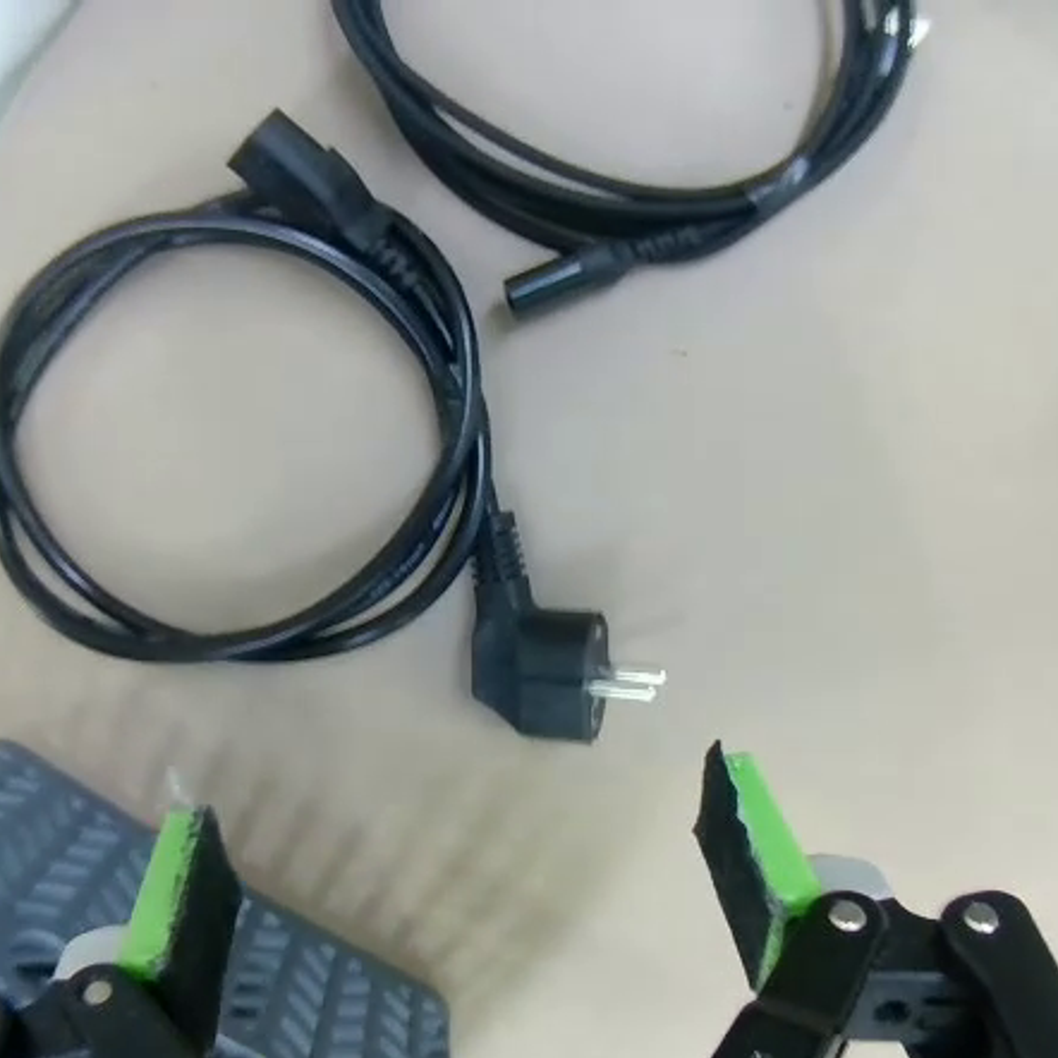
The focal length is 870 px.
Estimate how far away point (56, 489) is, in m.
0.253
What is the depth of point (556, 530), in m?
0.252
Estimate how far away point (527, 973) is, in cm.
29.1
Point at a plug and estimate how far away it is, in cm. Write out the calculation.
Pixel: (542, 671)
Endpoints: (480, 700), (572, 610)
Size in pixels = sqrt((572 - 480)^2 + (700 - 610)^2) = 129 px
Real size: about 3.6 cm
Distance from the camera = focal length * real size / size in pixels = 870 * 3.6 / 129 = 24.3 cm
